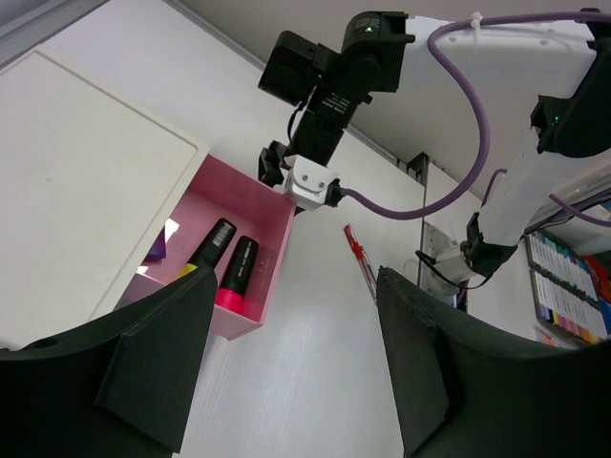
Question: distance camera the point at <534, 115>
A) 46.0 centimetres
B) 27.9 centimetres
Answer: A) 46.0 centimetres

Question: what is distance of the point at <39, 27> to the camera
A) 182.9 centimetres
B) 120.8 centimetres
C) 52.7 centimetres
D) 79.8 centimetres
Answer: C) 52.7 centimetres

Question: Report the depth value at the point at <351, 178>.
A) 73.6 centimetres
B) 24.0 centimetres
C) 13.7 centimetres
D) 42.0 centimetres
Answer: A) 73.6 centimetres

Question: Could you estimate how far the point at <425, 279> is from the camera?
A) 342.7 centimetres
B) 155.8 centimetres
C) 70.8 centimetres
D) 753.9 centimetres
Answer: C) 70.8 centimetres

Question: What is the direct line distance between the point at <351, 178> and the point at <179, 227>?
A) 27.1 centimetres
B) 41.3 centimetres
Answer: B) 41.3 centimetres

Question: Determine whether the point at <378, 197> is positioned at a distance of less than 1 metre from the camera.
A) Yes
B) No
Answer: A) Yes

